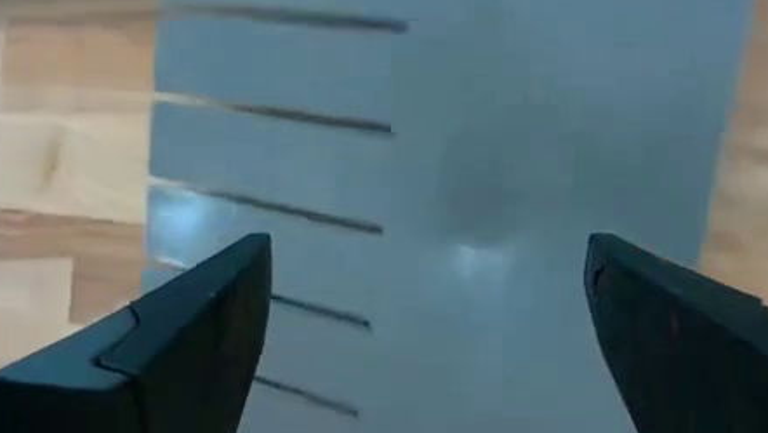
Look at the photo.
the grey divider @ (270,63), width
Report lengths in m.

0.028 metres

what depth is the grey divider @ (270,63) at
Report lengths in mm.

192 millimetres

